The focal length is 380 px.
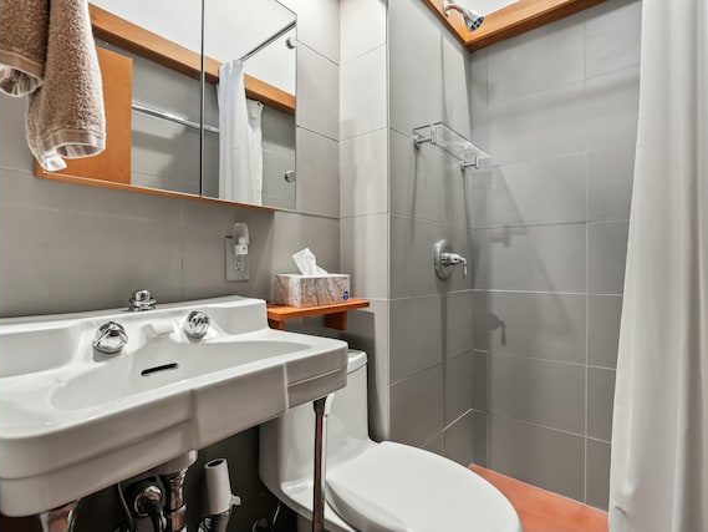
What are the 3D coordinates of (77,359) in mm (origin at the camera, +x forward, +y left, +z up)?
(718, 535, -180)

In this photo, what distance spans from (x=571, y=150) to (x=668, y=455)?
114 cm

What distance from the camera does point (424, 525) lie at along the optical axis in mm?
883

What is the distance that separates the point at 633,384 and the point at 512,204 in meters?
0.91

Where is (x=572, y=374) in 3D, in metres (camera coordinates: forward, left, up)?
(1.58, -0.91, -0.45)

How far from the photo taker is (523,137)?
5.57 feet

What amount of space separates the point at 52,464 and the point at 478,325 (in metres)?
1.70

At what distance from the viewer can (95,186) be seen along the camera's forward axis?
0.85 meters

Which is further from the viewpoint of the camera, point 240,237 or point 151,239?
point 240,237

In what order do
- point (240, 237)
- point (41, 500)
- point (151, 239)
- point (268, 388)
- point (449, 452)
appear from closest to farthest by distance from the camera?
point (41, 500)
point (268, 388)
point (151, 239)
point (240, 237)
point (449, 452)

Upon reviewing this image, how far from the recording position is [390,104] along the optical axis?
1.34m

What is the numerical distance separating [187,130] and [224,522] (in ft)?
3.29

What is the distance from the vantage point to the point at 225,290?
43.9 inches

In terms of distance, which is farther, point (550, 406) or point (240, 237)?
point (550, 406)

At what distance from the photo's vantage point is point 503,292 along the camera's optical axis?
1760 millimetres

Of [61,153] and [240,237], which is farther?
[240,237]

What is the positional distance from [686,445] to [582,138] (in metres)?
1.15

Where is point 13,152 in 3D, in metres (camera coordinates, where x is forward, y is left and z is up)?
(0.74, 0.69, 0.23)

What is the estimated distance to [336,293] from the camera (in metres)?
1.25

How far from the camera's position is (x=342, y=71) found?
58.7 inches

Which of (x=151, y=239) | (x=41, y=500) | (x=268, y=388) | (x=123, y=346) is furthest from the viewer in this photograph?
(x=151, y=239)

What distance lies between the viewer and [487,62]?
1.80 metres

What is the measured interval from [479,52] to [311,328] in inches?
60.5
